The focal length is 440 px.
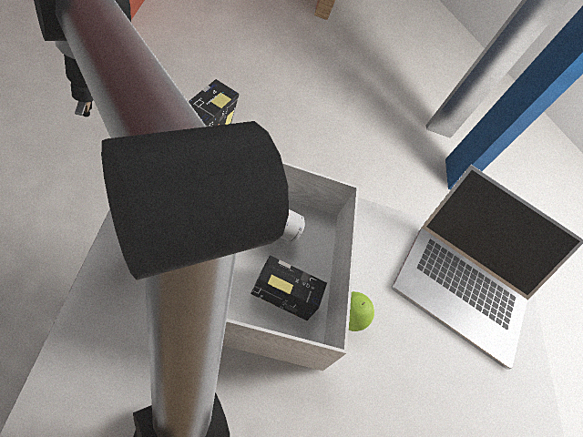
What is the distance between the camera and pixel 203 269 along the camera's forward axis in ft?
1.105

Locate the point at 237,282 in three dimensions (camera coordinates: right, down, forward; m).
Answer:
(-0.115, 0.136, 0.932)

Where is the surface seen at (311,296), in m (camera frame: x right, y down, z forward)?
(0.041, 0.156, 0.886)

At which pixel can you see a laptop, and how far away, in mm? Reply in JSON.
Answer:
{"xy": [483, 262], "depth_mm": 1152}

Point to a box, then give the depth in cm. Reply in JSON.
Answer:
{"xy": [289, 288], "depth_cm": 88.0}

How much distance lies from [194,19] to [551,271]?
2175 mm

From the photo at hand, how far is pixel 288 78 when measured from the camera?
2.412m

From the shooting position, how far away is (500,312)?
1.094m

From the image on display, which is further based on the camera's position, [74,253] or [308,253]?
[74,253]

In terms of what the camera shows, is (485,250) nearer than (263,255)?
No

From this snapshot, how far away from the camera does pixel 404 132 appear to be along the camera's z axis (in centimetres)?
246.6

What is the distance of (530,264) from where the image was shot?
1122 millimetres

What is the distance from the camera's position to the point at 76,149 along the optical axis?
175.8 cm

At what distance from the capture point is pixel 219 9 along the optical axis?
8.418 feet

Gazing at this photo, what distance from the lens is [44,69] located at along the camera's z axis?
193.0 cm

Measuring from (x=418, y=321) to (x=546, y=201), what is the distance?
1.922 m

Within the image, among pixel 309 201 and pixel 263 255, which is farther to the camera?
pixel 309 201

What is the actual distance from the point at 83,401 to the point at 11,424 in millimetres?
103

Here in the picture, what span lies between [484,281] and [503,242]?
0.111 m
